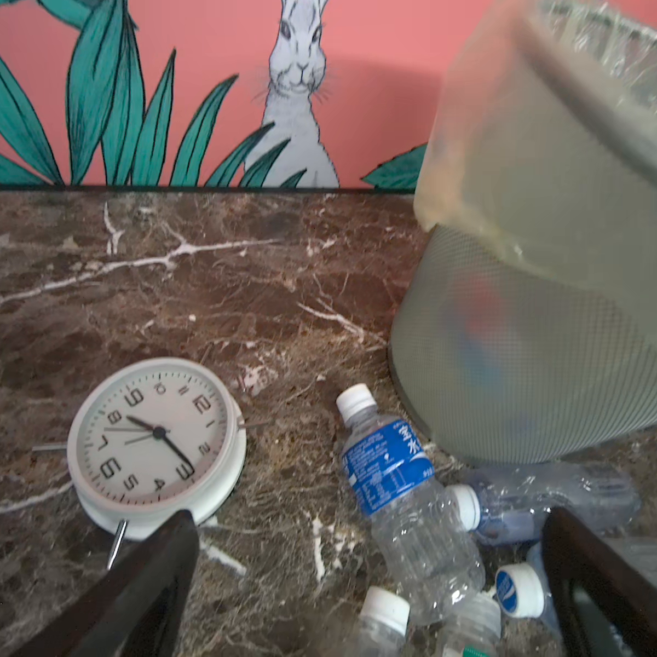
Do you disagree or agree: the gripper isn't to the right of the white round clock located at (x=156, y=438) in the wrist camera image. disagree
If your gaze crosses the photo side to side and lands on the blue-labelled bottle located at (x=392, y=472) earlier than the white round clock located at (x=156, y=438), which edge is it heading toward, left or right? left
